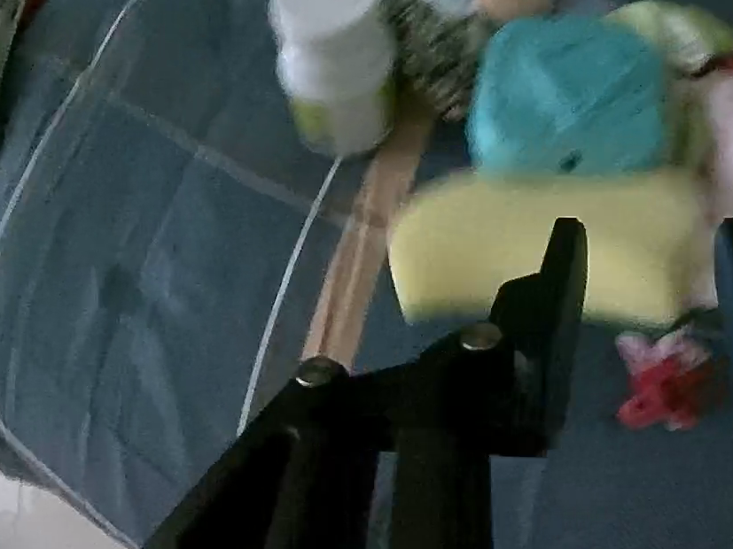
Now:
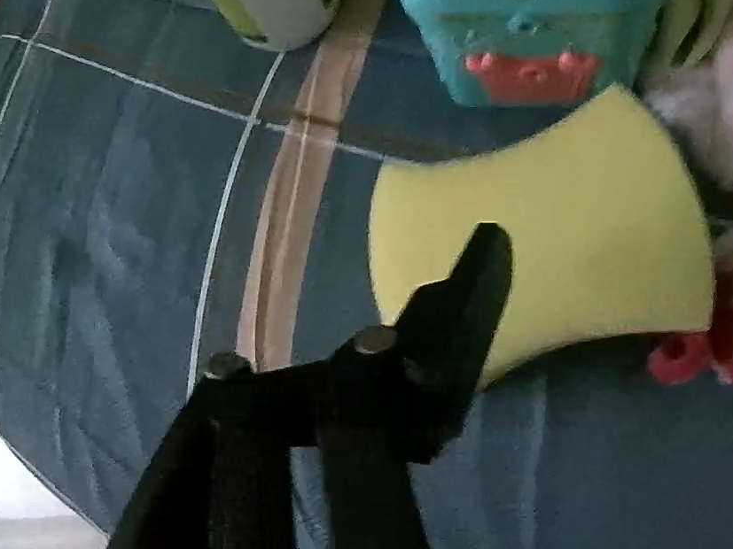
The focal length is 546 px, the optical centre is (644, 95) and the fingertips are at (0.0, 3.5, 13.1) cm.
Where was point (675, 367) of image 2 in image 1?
[639, 416]
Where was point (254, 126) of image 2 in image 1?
[317, 216]
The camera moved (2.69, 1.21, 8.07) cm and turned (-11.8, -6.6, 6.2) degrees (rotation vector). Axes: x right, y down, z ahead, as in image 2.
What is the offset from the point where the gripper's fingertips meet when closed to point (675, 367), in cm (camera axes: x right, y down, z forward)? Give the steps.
In image 1: (639, 416)
Lens distortion: too large to triangulate
Depth ≈ 14.6 cm
Right of the camera ≈ 0.9 cm
Down from the camera ≈ 8.0 cm
Offset = (right, down, depth) - fingertips = (0.9, 8.0, 14.6) - (0.0, 3.5, 13.1) = (0.9, 4.5, 1.5) cm
Between the fingers? no
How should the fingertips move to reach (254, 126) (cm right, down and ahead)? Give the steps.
In image 1: (317, 216)
Lens distortion: too large to triangulate
Depth ≈ 17.8 cm
Right of the camera ≈ -15.7 cm
Down from the camera ≈ 1.2 cm
Offset = (right, down, depth) - fingertips = (-15.7, 1.2, 17.8) - (0.0, 3.5, 13.1) = (-15.7, -2.3, 4.7) cm
Between the fingers? no
